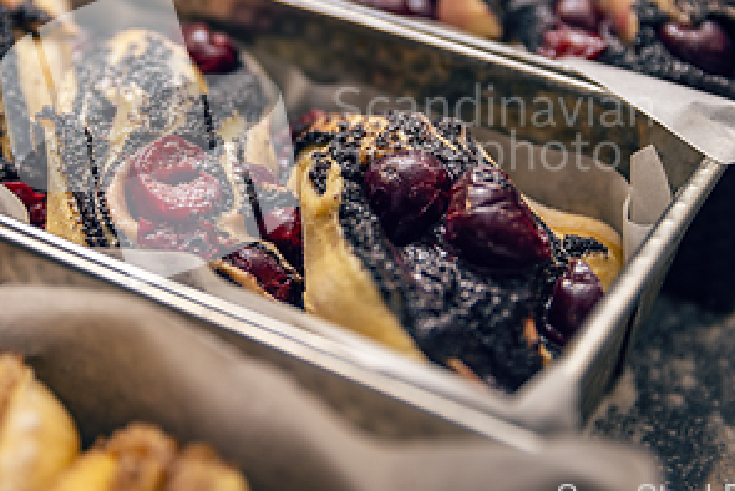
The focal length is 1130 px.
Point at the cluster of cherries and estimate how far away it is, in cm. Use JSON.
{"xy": [477, 228], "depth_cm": 23.7}
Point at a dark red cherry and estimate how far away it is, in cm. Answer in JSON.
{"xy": [494, 223], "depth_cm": 23.6}
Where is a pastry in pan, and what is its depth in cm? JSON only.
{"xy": [442, 247], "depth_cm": 24.3}
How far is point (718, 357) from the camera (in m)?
0.299
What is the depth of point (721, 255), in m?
0.299
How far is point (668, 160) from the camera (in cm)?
26.9
